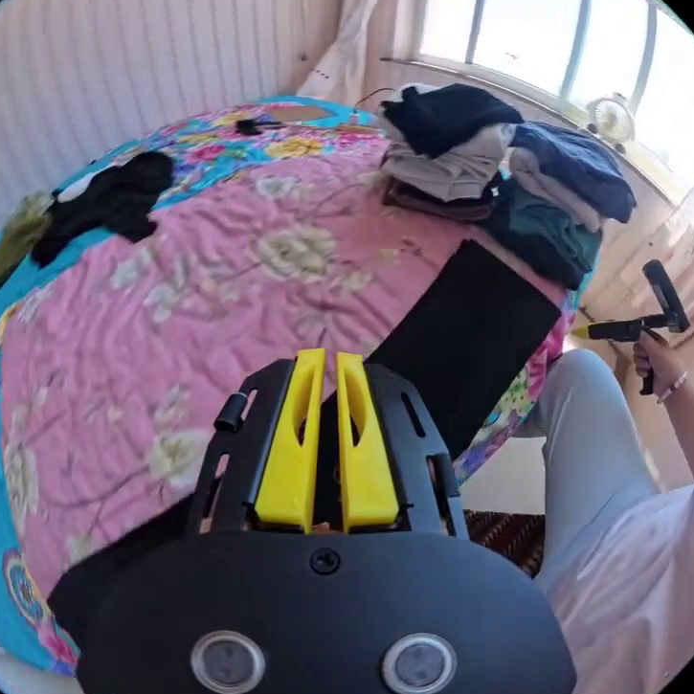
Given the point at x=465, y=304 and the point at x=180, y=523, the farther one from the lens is the point at x=465, y=304.
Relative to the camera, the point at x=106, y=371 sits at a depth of 404 mm.
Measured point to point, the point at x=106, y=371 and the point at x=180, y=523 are 330 mm apart.
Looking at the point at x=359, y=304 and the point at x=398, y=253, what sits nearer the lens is the point at x=359, y=304.
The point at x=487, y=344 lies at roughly 498 mm from the camera.
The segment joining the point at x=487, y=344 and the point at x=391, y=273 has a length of 251 mm.
